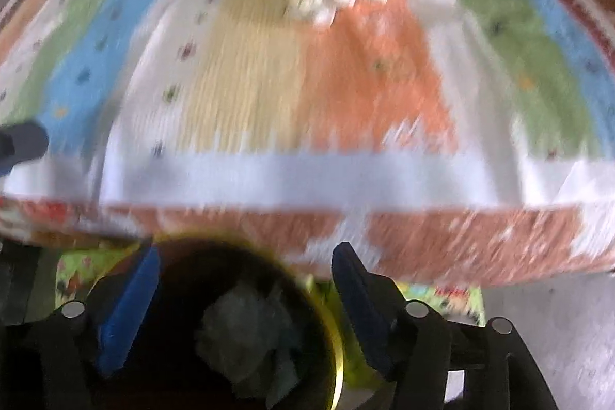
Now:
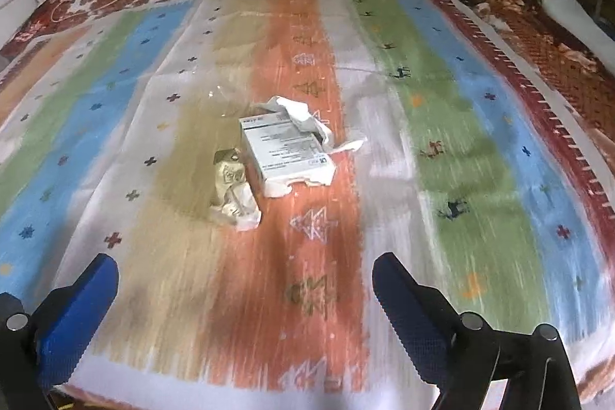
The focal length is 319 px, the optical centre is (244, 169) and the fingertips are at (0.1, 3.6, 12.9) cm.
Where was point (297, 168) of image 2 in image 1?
out of view
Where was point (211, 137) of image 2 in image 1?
out of view
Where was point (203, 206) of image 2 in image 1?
[275, 16]
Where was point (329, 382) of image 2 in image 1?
[430, 137]
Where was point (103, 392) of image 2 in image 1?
[184, 199]
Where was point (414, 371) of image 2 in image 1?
[499, 146]
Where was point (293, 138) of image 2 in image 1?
out of view
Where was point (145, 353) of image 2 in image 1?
[238, 133]
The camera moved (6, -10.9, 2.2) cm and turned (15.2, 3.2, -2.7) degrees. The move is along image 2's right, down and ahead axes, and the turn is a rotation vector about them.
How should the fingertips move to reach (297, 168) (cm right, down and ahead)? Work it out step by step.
Match in image 1: out of view, so can't triangulate
Depth by eye ~ 29.4 cm
Right of the camera = (x - centre x) * depth / focal length = (297 - 244) * 29.4 / 319 = 4.9 cm
Down from the camera = (y - centre y) * depth / focal length = (168 - 169) * 29.4 / 319 = -0.1 cm
From the fingertips = (right, down, depth) - fingertips = (4.9, -0.1, 29.4) - (0.1, 3.6, 12.9) = (4.8, -3.7, 16.5) cm
Between the fingers? no
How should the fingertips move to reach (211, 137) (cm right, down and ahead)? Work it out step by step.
Match in image 1: out of view, so can't triangulate
Depth by eye ~ 37.6 cm
Right of the camera = (x - centre x) * depth / focal length = (211 - 244) * 37.6 / 319 = -3.9 cm
Down from the camera = (y - centre y) * depth / focal length = (137 - 169) * 37.6 / 319 = -3.8 cm
From the fingertips = (right, down, depth) - fingertips = (-3.9, -3.8, 37.6) - (0.1, 3.6, 12.9) = (-4.0, -7.4, 24.7) cm
Between the fingers? no
